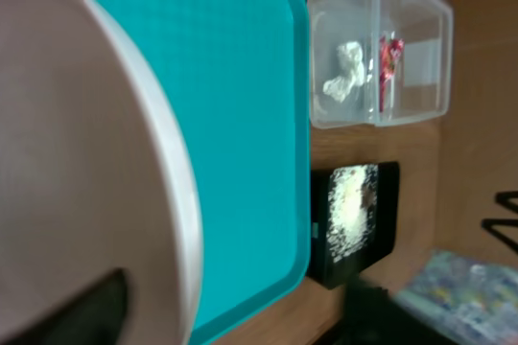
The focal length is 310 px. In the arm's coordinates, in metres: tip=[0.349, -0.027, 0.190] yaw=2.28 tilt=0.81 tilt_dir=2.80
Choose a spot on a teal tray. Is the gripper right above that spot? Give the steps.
Teal tray: pixel (223, 48)
Where the gripper would land: (63, 197)
Error right in the image ≈ 0.162 m
Error up in the image ≈ 0.147 m
Image right, in the arm's axes = (cos(yaw), sin(yaw)) = (cos(2.28), sin(2.28)) = (-0.651, 0.759)
Image up, in the arm's axes = (-sin(yaw), cos(yaw)) = (-0.759, -0.651)
Move = error right * image right + error up * image up = 0.162 * (-0.651, 0.759) + 0.147 * (-0.759, -0.651) = (-0.217, 0.027) m
Goal = tip + move = (0.349, -0.027) + (-0.217, 0.027) = (0.132, 0.000) m
Length of the move = sqrt((-0.217)^2 + 0.027^2) = 0.219 m
Lined up (within 0.02 m)? 0.219 >= 0.02, so no
